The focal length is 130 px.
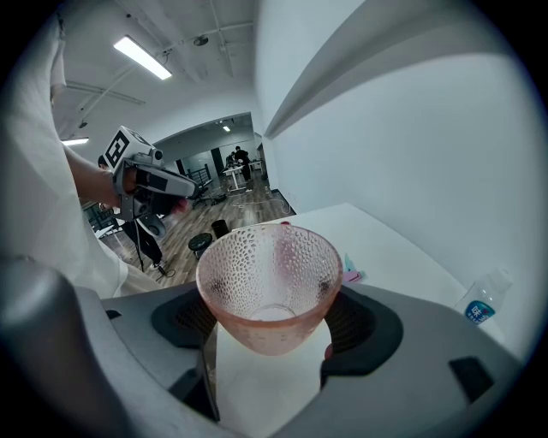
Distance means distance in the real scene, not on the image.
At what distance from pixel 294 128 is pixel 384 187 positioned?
3.963 feet

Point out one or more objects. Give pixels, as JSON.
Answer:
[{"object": "pink dimpled glass cup", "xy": [270, 282]}]

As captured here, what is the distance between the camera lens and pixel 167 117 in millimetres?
2281

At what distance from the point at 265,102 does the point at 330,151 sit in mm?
1669

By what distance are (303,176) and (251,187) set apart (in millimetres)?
3338

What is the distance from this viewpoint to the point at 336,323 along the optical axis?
0.059 m

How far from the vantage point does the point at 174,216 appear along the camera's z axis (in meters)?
3.357

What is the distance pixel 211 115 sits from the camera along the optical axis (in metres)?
2.499

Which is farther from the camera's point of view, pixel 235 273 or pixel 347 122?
pixel 347 122

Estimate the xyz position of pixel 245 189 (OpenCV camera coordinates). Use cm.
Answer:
(-89.5, -98.4, 440.1)

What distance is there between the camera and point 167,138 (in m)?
2.587

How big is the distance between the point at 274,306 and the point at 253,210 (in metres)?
2.657

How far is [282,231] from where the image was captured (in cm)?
9.6

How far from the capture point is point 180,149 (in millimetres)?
3942

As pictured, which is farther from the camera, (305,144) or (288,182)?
(288,182)

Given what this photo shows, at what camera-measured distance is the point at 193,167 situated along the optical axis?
169.94 inches

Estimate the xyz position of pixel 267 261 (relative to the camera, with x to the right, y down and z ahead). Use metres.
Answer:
(-0.003, 0.035, 0.102)

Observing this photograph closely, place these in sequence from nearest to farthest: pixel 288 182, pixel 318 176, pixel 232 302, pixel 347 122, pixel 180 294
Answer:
pixel 180 294 < pixel 232 302 < pixel 347 122 < pixel 318 176 < pixel 288 182
